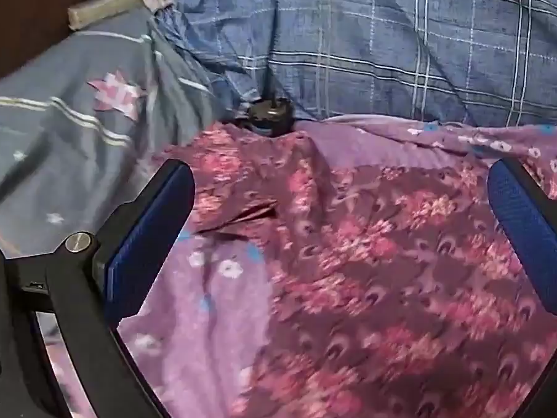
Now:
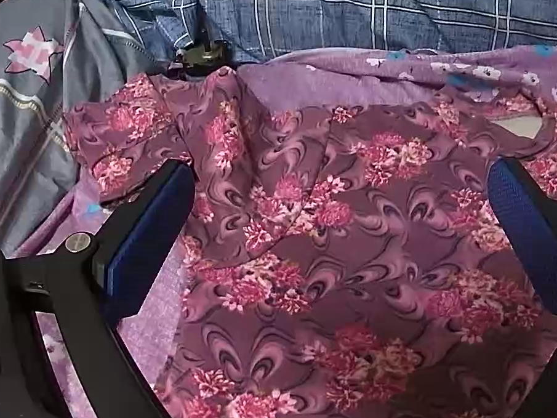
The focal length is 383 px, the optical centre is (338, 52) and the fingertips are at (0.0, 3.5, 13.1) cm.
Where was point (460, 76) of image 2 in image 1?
[480, 147]
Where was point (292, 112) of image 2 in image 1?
[350, 169]
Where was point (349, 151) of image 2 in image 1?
[395, 202]
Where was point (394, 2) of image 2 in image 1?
[433, 83]
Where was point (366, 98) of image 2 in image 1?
[406, 160]
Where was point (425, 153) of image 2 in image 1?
[450, 207]
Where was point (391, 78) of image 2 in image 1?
[426, 145]
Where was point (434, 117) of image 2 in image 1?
[458, 180]
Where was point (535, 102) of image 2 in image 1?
[536, 171]
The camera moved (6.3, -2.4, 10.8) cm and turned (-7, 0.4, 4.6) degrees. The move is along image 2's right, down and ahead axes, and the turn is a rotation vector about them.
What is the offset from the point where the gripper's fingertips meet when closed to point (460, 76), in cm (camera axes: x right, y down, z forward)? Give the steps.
Same point in image 1: (480, 147)
Lens distortion: too large to triangulate
Depth ≈ 33.2 cm
Right of the camera ≈ 11.0 cm
Down from the camera ≈ 2.1 cm
From the fingertips = (right, down, depth) − fingertips = (11.0, 2.1, 33.2) − (0.0, 3.5, 13.1) = (11.0, -1.4, 20.1) cm
Would closing now pinch that exact spot? no
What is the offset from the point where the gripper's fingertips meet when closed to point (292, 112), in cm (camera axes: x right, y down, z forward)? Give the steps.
Same point in image 1: (350, 169)
Lens distortion: small
Corrected for the turn = (350, 169) rotated by (7, -0.4, -4.6) degrees = (354, 118)
Shift in x = 354 − 292 = 62 px
Pixels from centre = 354 − 338 = 16 px
Depth = (focal length × move right − pixels from centre × move ahead) ÷ shift = (383 × 6.3 − 16 × 10.8) ÷ 62 = (2412.9 − 172.8) ÷ 62 = 2240.1 ÷ 62 = 36.1 cm
Right of the camera = (x − centre x) × depth ÷ focal length = (292 − 338) × 36.1 ÷ 383 = -4.3 cm
Down from the camera = (y − centre y) × depth ÷ focal length = (112 − 52) × 36.1 ÷ 383 = 5.7 cm
From the fingertips = (right, down, depth) − fingertips = (-4.3, 5.7, 36.1) − (0.0, 3.5, 13.1) = (-4.3, 2.2, 23.0) cm
Would closing now pinch that exact spot? no
